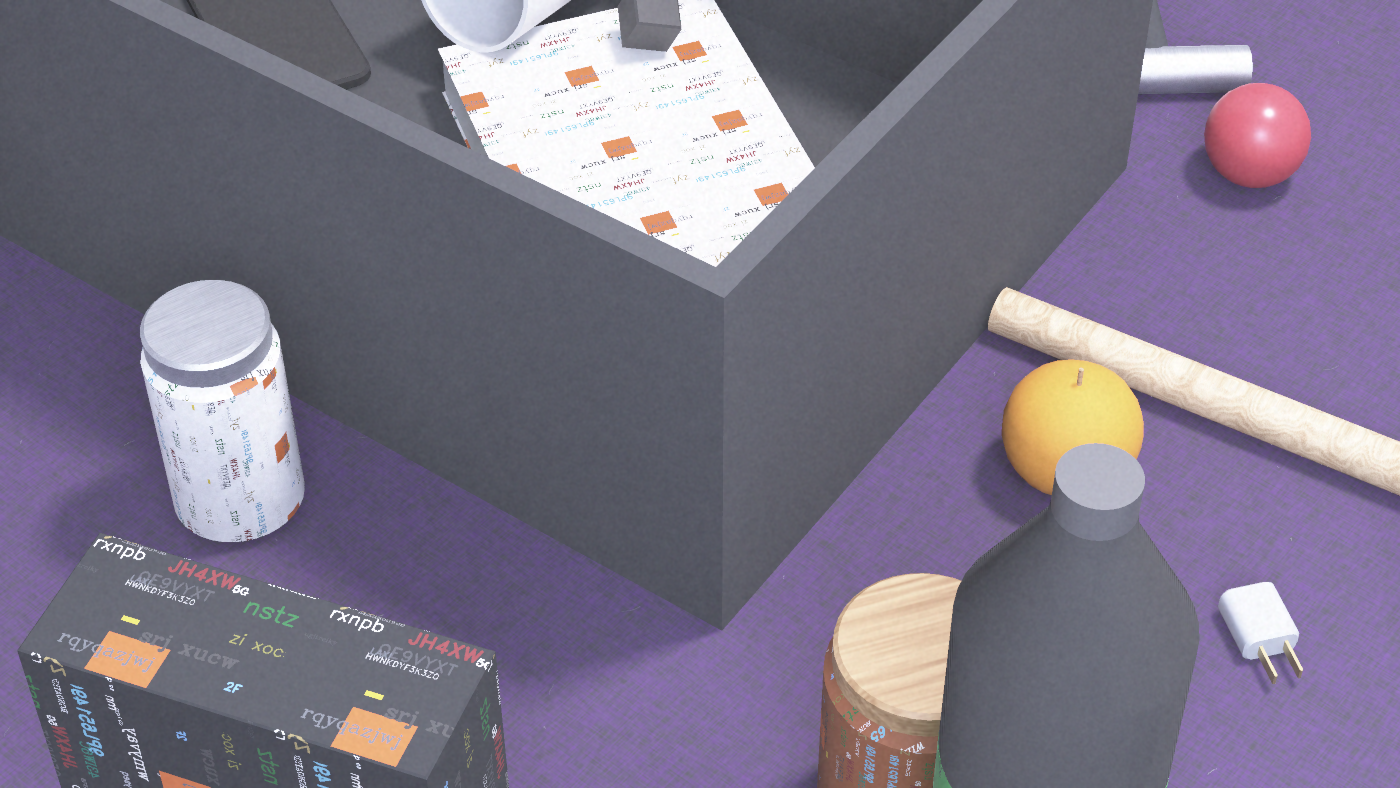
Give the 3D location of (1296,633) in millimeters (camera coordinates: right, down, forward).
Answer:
(277, 111, 1183)

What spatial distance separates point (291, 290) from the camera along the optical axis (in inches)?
48.96

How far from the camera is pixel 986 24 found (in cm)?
116.5

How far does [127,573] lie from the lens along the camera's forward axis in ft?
3.098

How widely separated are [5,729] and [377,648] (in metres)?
0.322

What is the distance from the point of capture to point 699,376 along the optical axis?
1.086 metres

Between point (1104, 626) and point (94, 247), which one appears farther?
point (94, 247)

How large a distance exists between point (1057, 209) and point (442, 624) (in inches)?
15.92

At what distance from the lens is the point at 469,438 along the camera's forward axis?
123.0 cm

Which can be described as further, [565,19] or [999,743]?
[565,19]

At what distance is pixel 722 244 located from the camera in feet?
4.374

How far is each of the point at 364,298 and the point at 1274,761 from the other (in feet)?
1.552

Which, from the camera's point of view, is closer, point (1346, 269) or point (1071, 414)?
point (1071, 414)

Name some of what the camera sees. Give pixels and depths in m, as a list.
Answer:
- block (649, 23): 1.414 m
- jar (222, 410): 1.167 m

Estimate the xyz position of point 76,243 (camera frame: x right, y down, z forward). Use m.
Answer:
(-0.330, -0.080, 1.345)

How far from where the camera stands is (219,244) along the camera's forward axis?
1257 millimetres

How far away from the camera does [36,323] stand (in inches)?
52.94

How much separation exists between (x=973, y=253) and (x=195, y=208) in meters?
0.386
